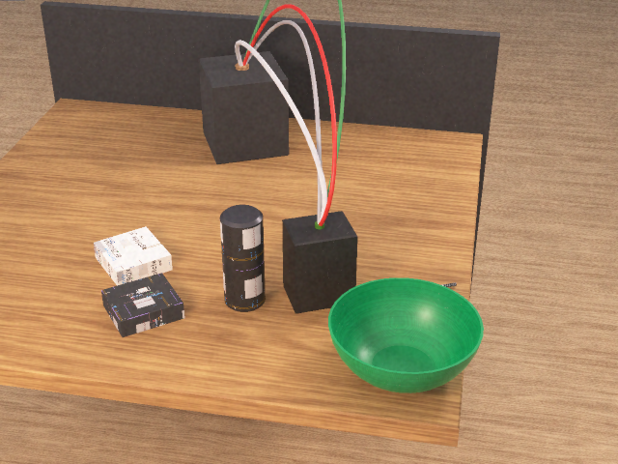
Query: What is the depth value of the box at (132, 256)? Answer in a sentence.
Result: That's 1.28 meters.
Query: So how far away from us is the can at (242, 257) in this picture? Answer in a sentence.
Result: The camera is 1.17 meters from the can at (242, 257).
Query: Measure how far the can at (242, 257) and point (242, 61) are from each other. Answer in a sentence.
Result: They're about 0.50 meters apart.
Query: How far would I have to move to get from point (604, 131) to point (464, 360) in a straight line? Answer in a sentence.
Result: That's roughly 2.20 meters.
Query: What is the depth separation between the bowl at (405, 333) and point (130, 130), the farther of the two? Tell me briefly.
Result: By about 0.49 meters.
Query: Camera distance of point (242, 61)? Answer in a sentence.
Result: I'd estimate 1.57 meters.
